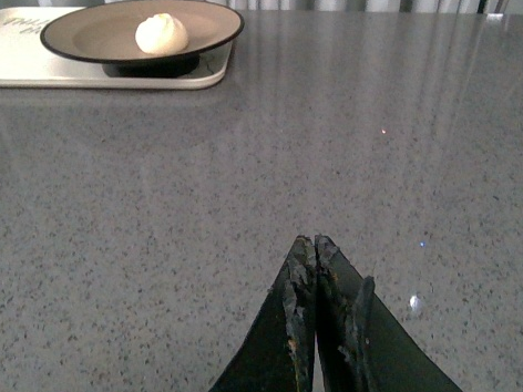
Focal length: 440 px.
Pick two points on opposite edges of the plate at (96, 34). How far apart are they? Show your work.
Real span ≈ 21.6 cm
Opposite edges: (41, 39), (242, 26)
Span in pixels = sqrt((242 - 41)^2 + (39 - 26)^2) = 201 px
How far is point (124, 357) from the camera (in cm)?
21.8
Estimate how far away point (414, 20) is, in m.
0.681
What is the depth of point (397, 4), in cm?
73.5
